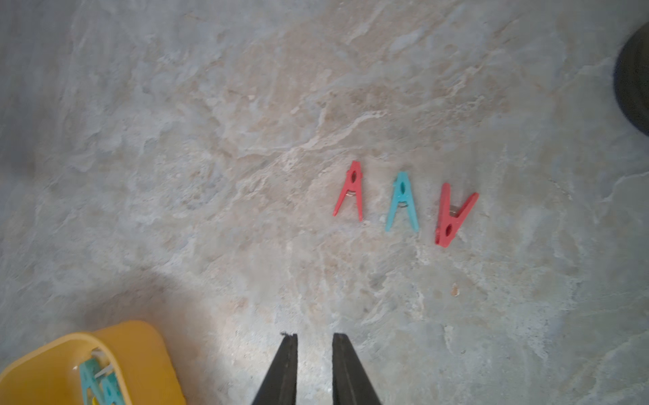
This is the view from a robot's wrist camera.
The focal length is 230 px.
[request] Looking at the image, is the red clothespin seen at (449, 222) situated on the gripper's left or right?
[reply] Right
